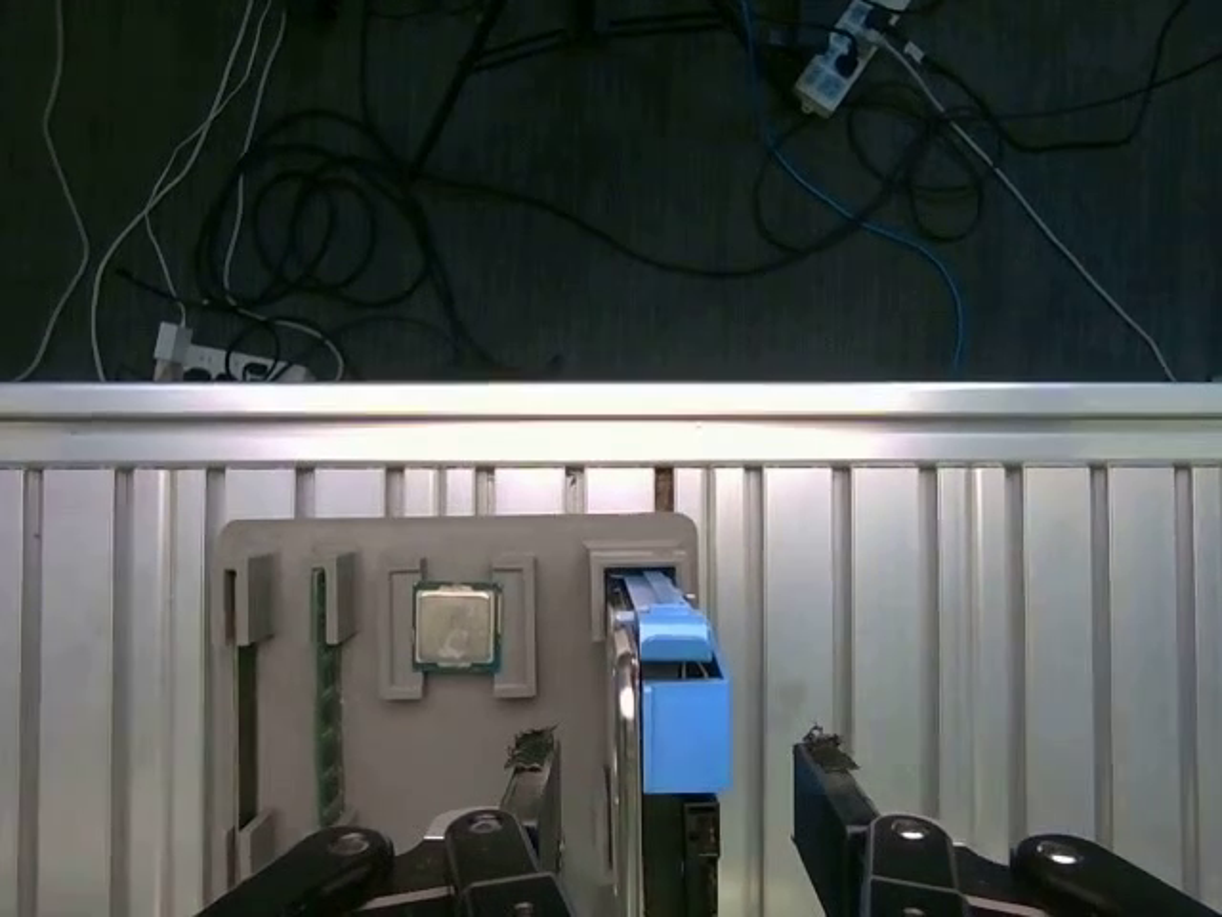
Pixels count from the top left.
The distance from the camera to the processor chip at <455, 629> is 31.1 cm.
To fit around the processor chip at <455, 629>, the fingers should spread 3.4 cm.
